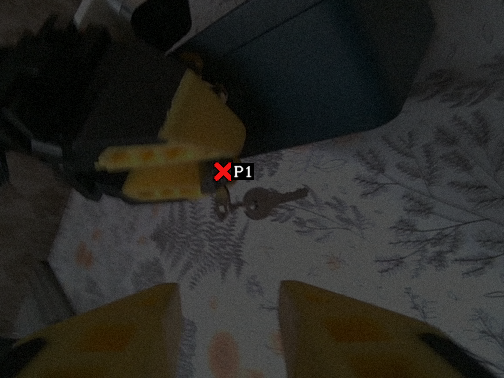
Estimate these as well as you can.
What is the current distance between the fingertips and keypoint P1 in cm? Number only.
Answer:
7.4
